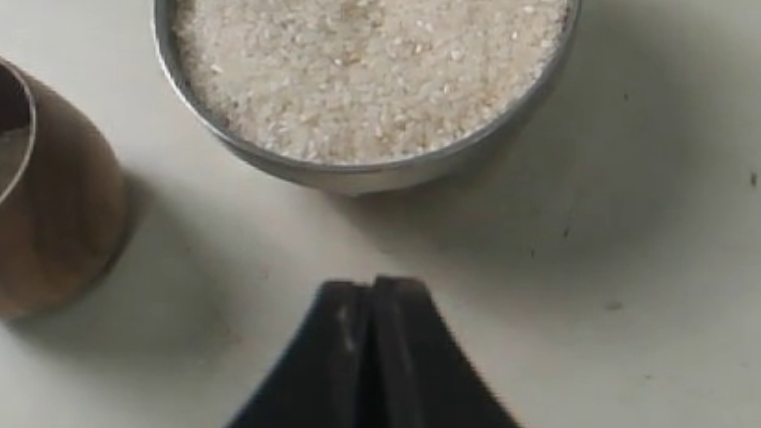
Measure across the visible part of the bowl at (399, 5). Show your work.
Actual span ≈ 13.5 cm
Edge pixels: (154, 5), (580, 5)
Span in the image = 580 - 154 = 426 px
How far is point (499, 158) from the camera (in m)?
0.33
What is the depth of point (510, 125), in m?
0.26
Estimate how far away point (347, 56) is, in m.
0.29
